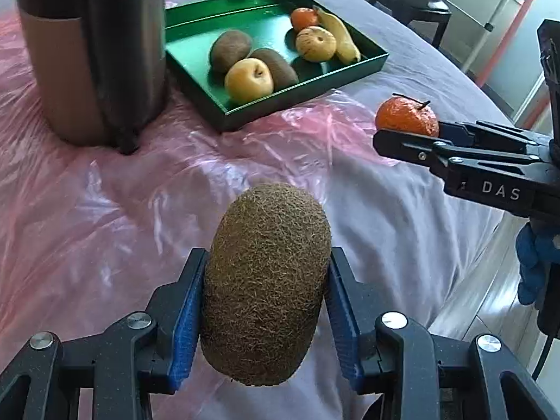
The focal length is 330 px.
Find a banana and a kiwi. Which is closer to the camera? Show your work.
Banana: at (347, 53), depth ≈ 42.4 cm
Kiwi: at (266, 269), depth ≈ 9.3 cm
Comparison: 9.3 < 42.4
Answer: kiwi
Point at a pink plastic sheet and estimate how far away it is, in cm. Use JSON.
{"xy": [27, 232], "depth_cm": 22.1}
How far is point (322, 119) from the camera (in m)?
0.324
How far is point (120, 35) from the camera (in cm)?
16.3
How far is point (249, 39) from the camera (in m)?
0.397
